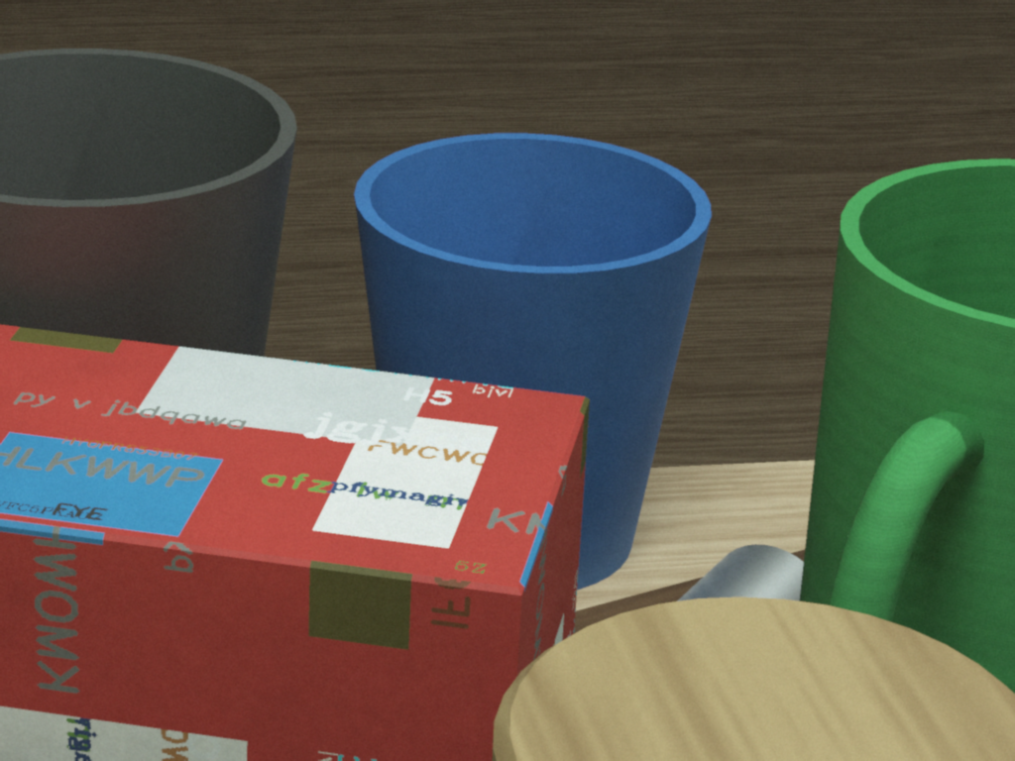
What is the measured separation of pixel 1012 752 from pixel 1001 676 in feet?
0.343

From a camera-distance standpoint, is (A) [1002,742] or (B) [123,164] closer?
(A) [1002,742]

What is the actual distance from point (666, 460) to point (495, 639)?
6.081 ft

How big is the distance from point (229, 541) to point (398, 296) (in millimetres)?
127

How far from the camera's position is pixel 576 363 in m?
0.548

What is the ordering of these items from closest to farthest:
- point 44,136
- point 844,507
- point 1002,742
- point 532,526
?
point 1002,742
point 532,526
point 844,507
point 44,136

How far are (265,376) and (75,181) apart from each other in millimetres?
104

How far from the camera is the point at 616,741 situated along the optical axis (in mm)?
357

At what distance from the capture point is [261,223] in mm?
519

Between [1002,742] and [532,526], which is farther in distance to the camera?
[532,526]

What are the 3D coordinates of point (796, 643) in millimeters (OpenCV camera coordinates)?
(38, 35, 380)

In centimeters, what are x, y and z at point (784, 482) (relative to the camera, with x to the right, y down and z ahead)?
(6.1, 2.2, 62.8)

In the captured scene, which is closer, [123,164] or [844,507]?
[844,507]

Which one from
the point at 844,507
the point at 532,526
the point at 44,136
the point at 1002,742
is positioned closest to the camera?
the point at 1002,742

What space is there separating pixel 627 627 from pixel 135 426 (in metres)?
0.116

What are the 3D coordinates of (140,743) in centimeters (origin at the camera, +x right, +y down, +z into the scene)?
(-5.8, 5.7, 44.8)

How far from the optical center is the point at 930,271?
19.70 inches

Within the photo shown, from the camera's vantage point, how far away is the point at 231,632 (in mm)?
436

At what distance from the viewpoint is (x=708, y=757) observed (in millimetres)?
354

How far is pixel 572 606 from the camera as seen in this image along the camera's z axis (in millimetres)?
496

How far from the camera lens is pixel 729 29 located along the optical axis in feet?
10.527

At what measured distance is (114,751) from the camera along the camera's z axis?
0.450m

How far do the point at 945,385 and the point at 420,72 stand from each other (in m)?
2.617
